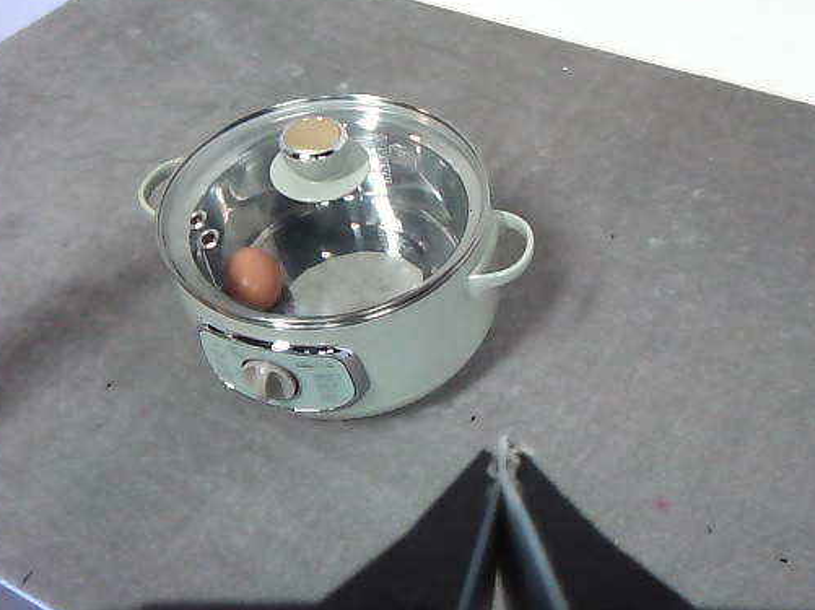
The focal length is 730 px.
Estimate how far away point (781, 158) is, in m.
0.754
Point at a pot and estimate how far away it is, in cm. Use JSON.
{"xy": [342, 352], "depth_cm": 48.4}
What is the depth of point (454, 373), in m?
0.572
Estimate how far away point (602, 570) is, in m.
0.088
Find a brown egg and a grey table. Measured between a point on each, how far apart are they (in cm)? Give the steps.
Brown egg: at (252, 275), depth ≈ 56.1 cm
Grey table: at (755, 295), depth ≈ 64.9 cm
Gap across the image ≈ 41.4 cm
Depth gap = 64.9 − 56.1 = 8.8 cm
Distance = √(gap across the image² + depth gap²) = √(41.4² + 8.8²) = 42.3 cm
